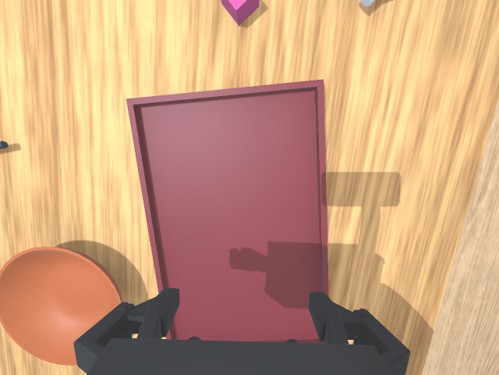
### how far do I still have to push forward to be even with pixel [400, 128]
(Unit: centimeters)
I'd say 10.5 centimeters.

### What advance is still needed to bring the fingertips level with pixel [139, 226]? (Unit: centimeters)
About 11.3 centimeters, forward only.

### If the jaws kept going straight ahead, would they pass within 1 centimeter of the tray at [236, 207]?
no

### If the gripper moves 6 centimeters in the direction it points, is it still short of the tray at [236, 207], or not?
yes

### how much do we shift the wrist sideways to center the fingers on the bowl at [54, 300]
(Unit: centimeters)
Roughly 21.9 centimeters to the left.

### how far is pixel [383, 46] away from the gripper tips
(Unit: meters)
The gap is 0.236 meters.

